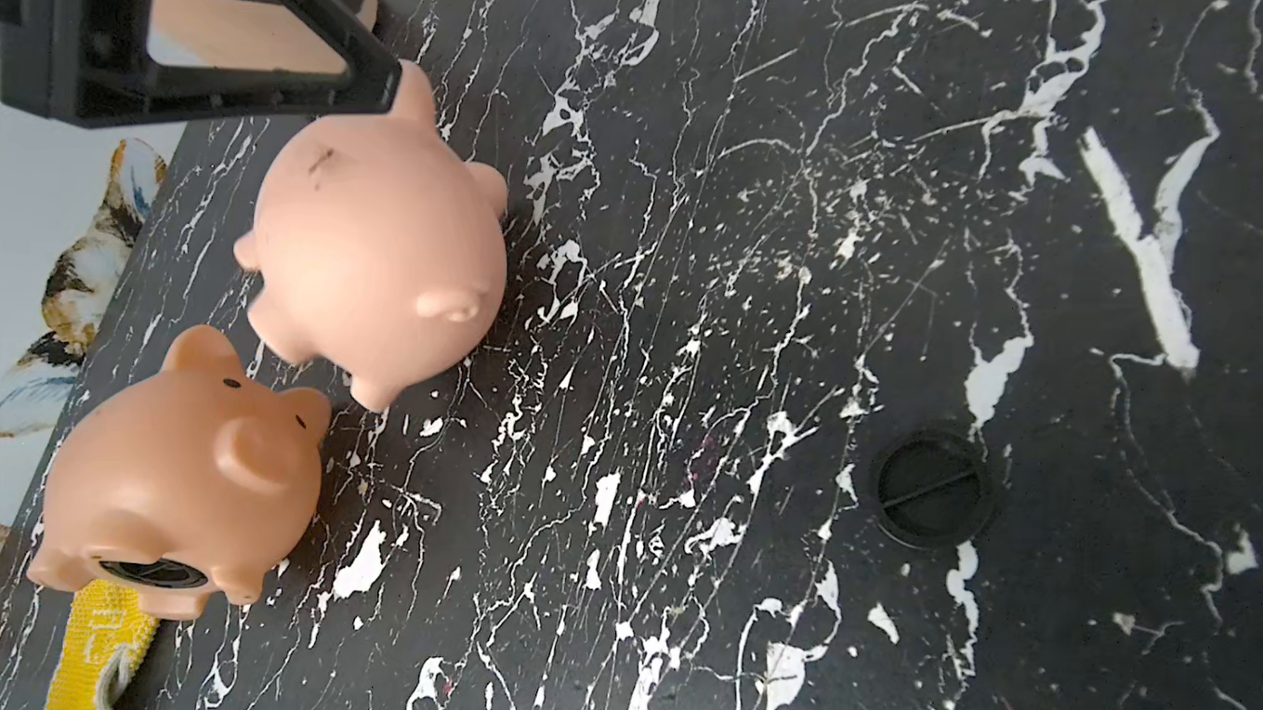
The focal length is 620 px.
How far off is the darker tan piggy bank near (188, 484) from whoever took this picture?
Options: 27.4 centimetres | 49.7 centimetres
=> 27.4 centimetres
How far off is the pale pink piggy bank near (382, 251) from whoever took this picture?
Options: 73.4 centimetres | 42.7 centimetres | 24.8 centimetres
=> 24.8 centimetres
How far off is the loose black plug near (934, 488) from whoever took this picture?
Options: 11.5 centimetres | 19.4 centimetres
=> 19.4 centimetres
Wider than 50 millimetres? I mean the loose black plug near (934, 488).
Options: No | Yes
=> No
